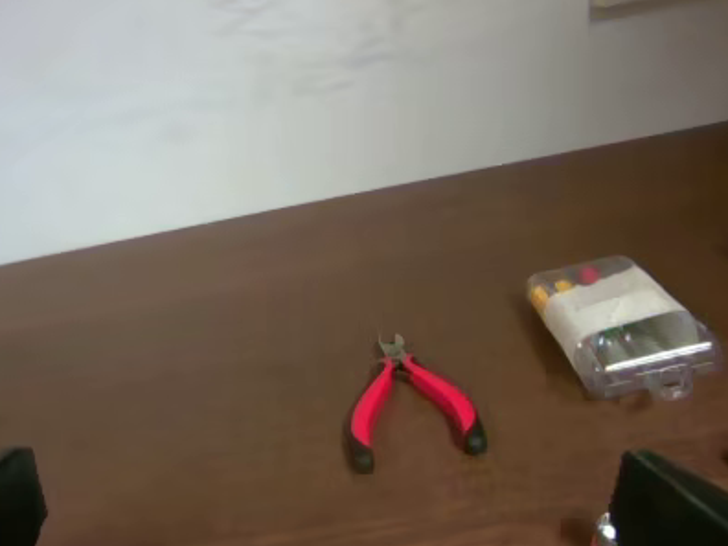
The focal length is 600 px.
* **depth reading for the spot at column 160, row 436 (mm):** 354
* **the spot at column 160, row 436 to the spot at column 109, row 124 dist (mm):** 339
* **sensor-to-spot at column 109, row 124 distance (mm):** 556
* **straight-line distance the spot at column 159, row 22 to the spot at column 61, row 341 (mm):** 293
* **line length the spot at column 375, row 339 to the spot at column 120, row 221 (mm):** 341
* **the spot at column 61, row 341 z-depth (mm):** 459
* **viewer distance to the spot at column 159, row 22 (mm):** 522
